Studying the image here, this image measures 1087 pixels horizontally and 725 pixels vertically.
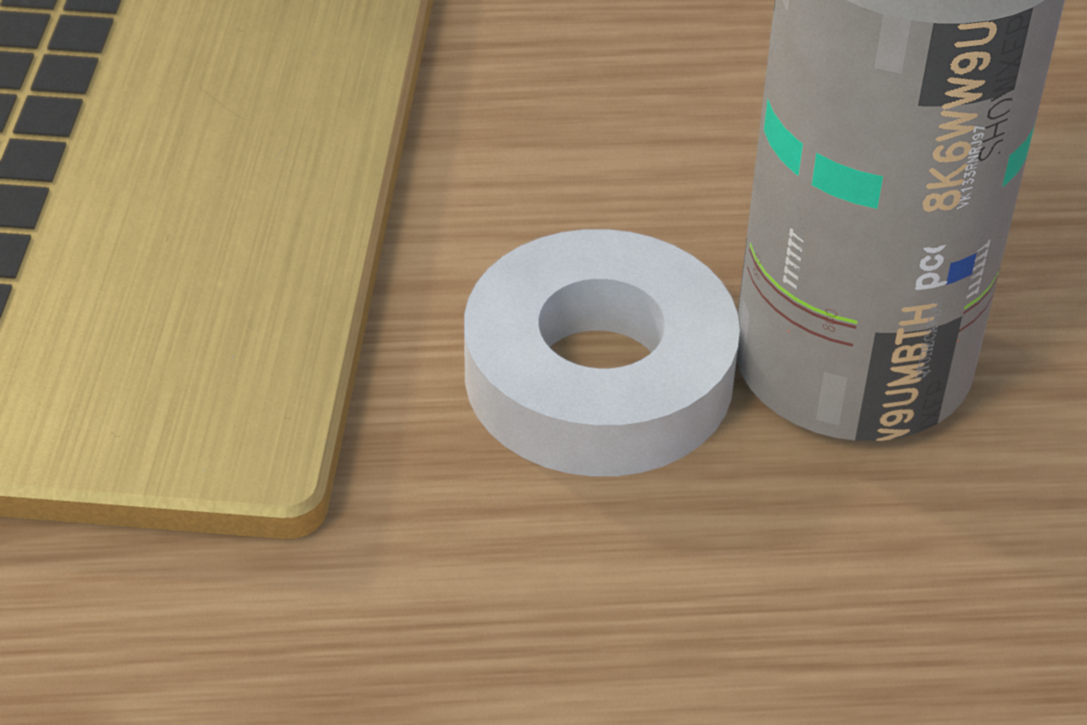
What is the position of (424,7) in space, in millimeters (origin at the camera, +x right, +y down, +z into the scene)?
(-36, -107, 625)

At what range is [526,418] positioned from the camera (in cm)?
50.5

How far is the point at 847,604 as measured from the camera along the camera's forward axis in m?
0.486

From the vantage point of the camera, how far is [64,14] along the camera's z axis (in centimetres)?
61.8

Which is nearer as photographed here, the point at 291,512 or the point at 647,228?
the point at 291,512

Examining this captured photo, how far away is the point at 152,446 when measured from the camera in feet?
1.642

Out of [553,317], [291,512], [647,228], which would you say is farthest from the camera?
[647,228]

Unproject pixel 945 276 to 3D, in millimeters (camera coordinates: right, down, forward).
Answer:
(92, -20, 476)

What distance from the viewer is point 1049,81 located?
622mm

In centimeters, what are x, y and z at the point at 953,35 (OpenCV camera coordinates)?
(8.4, -6.7, 42.3)

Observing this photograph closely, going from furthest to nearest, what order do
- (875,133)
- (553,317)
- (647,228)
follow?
1. (647,228)
2. (553,317)
3. (875,133)

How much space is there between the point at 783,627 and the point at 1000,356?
0.109 meters

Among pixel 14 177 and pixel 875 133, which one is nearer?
pixel 875 133

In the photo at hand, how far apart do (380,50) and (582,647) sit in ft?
0.698

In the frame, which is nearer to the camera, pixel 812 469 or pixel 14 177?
pixel 812 469

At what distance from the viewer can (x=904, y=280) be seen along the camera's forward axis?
474 mm

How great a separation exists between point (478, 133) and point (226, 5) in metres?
0.089

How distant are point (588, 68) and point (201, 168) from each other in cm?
12.5

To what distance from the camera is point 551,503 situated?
0.506m

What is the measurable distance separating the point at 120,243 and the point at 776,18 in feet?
0.637

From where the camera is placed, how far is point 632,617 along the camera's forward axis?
48.2 centimetres

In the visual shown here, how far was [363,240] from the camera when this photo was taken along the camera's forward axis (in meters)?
0.552

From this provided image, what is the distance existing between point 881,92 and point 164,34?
0.842ft
